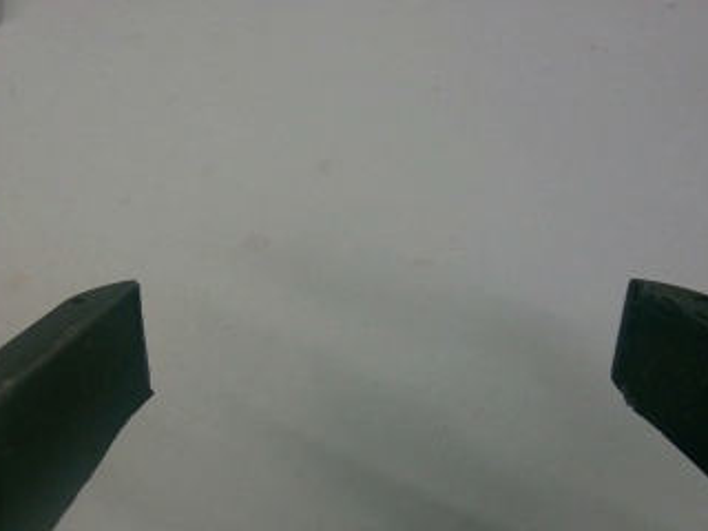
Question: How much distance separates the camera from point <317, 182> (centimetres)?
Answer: 18.6

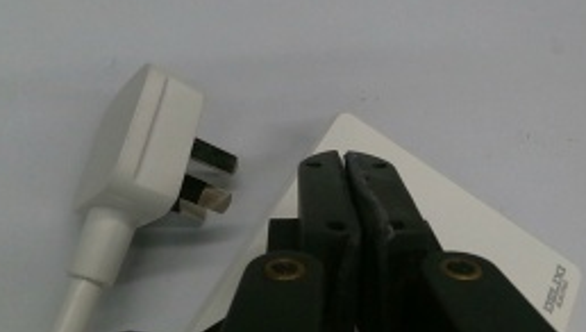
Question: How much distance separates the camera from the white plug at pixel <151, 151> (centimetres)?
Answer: 11.5

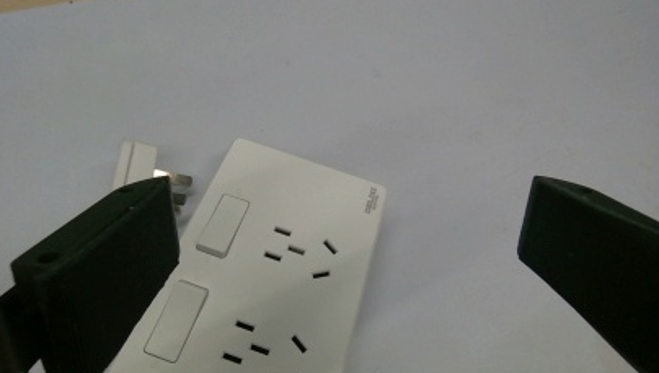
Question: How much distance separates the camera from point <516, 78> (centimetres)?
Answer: 27.0

